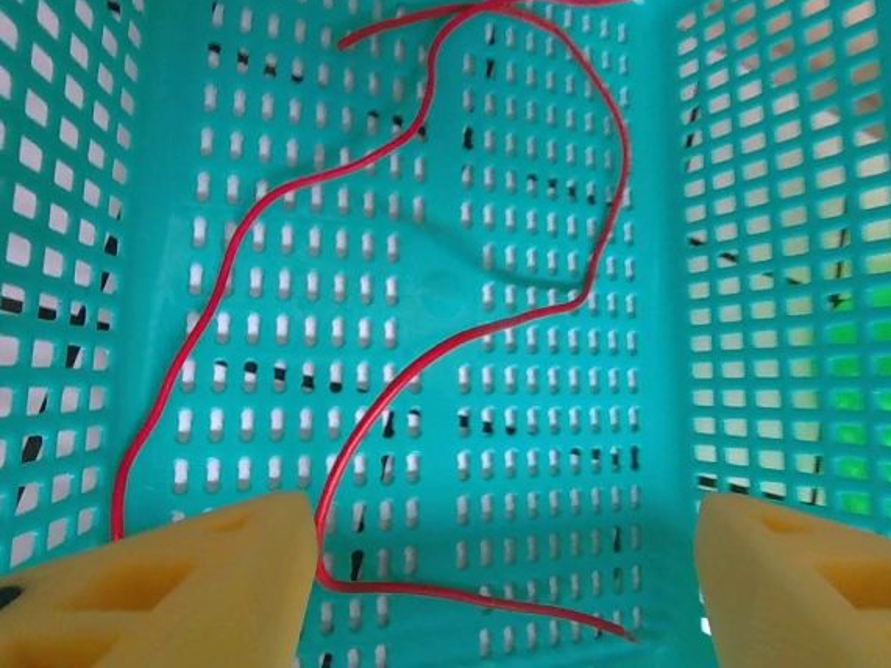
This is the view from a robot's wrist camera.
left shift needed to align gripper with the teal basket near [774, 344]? nope
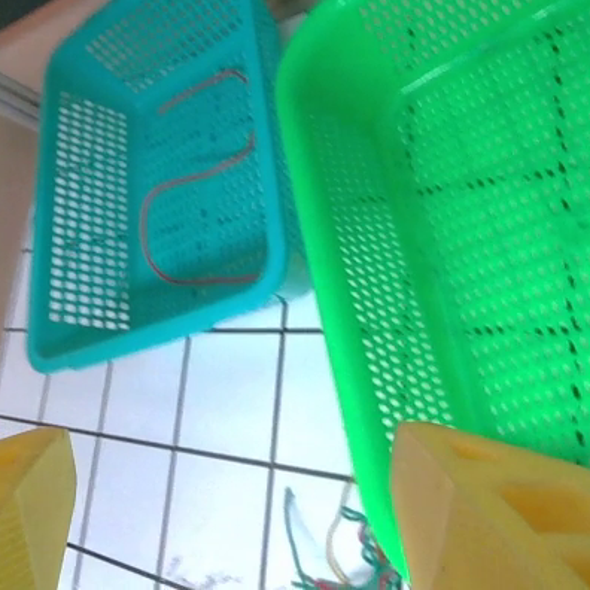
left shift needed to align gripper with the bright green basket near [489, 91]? nope
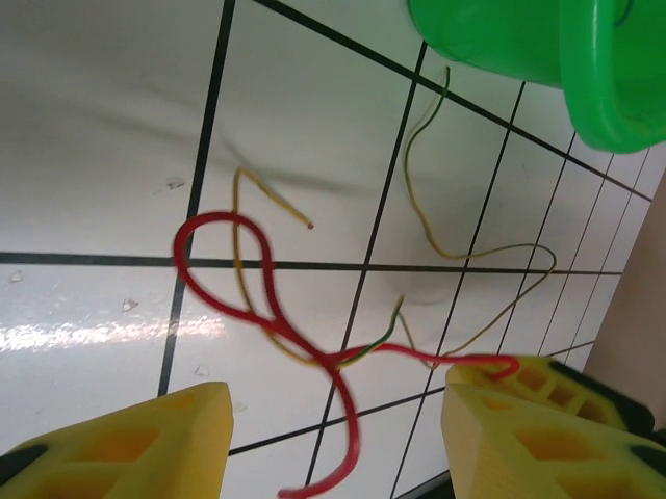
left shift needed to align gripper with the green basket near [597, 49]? nope
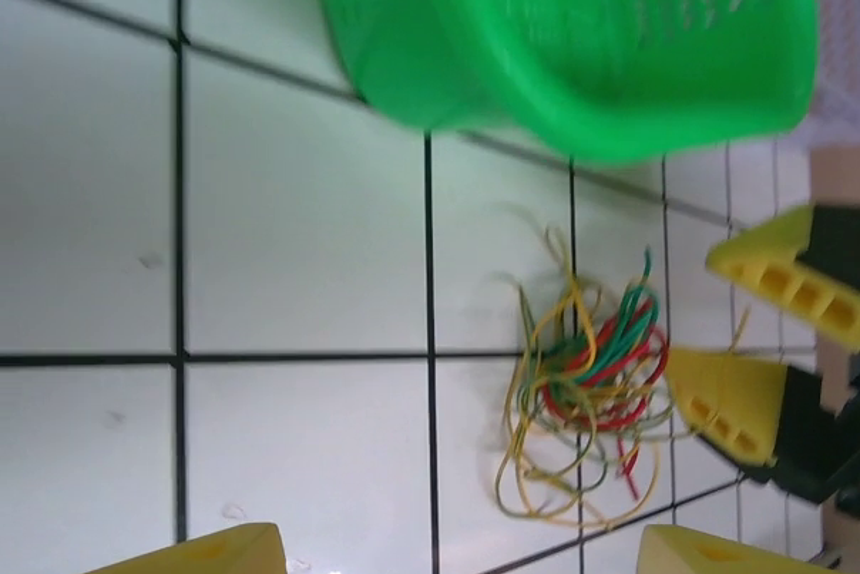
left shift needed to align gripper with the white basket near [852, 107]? nope
